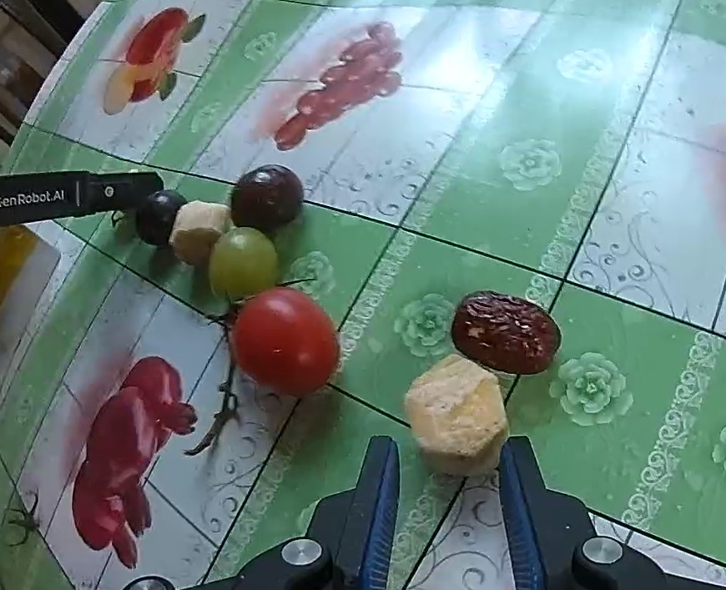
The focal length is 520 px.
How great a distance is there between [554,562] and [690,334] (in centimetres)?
8.6

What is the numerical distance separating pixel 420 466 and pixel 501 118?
131 mm

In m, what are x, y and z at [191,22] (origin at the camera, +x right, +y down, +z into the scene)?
(-0.129, -0.194, 0.320)

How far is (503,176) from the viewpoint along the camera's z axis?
0.172 meters

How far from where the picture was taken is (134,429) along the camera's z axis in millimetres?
196

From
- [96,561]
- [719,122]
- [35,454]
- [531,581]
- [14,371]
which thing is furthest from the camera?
[14,371]

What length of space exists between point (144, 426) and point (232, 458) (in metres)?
0.051

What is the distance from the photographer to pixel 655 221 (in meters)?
0.141

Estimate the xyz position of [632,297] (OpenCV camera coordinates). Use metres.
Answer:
(0.077, 0.000, 0.135)

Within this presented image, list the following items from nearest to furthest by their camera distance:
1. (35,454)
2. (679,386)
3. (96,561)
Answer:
(679,386)
(96,561)
(35,454)

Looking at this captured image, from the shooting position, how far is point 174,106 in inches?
12.17

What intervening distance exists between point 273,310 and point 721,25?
8.79 inches

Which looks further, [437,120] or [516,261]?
[437,120]

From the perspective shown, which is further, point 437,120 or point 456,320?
point 437,120

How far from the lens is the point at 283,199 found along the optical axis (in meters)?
0.189

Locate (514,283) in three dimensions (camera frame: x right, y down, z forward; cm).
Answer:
(4.6, -0.4, 15.3)

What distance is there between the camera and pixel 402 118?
0.208 m

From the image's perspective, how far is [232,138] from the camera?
0.848 ft

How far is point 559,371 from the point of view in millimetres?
135

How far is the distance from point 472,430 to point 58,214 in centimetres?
17.2

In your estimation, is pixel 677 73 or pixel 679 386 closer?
pixel 679 386

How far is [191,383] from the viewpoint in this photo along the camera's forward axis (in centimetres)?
19.2

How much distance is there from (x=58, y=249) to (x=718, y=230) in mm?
359
